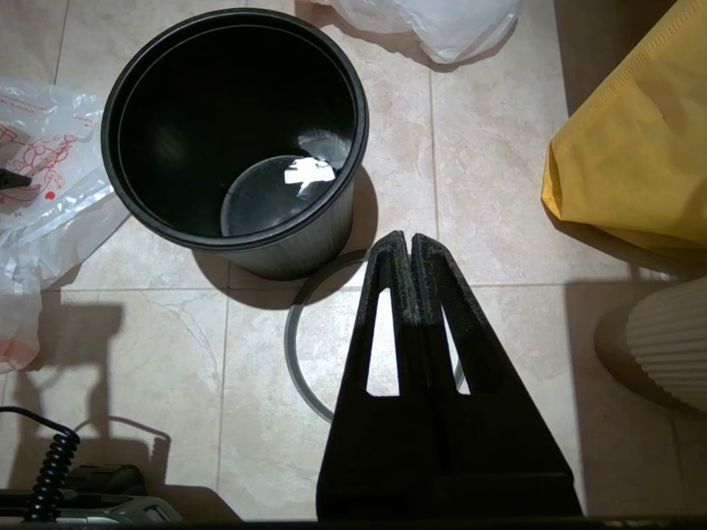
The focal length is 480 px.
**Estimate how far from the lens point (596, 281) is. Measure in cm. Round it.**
approximately 66 cm

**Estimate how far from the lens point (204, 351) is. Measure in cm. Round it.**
approximately 67 cm

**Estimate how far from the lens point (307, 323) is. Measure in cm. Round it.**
approximately 67 cm

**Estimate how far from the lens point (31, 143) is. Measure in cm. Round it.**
approximately 70 cm

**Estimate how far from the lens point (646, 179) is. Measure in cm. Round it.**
approximately 52 cm

